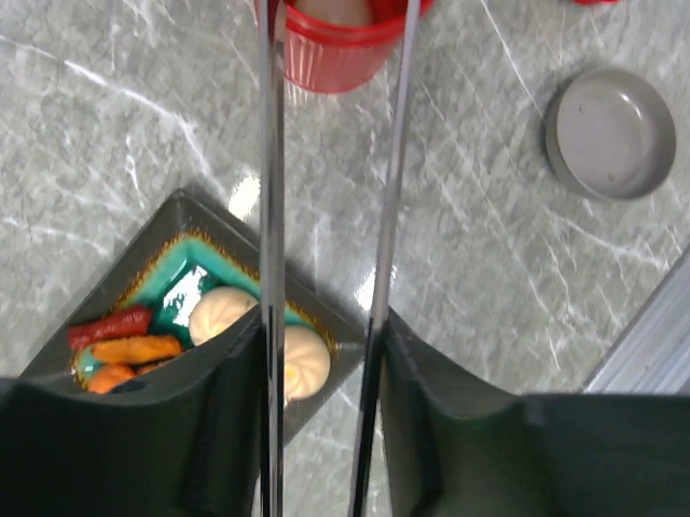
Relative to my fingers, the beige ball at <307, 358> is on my left.
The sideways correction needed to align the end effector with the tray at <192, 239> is 115mm left.
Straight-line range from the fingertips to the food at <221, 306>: 195mm.
